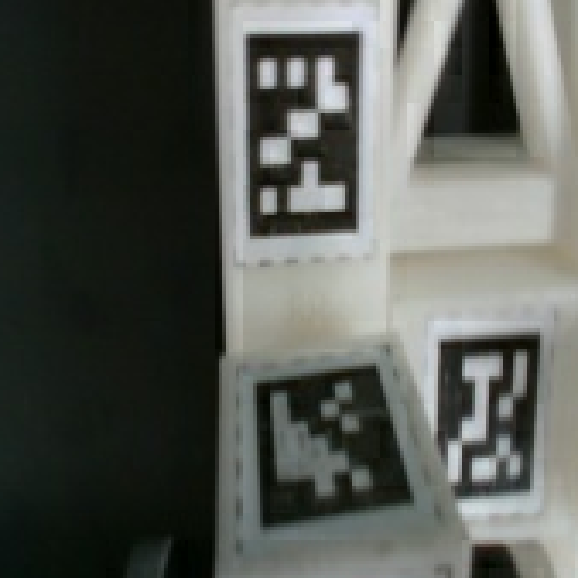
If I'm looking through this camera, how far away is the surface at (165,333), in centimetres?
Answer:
20.5 cm.
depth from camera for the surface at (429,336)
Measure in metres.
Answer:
The surface at (429,336) sits about 0.105 m away.
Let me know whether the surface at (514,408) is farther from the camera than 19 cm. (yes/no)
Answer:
No
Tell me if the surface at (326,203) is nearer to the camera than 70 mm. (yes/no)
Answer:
No
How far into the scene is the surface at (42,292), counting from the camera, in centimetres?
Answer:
Maybe 19.9 cm.
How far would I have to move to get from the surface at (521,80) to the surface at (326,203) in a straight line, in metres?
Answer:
Just about 0.047 m.
